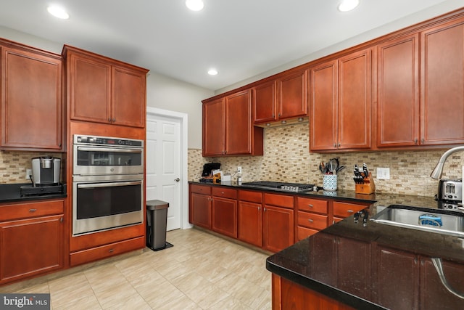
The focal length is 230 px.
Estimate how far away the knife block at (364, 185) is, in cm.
255.5
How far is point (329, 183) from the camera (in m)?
2.879
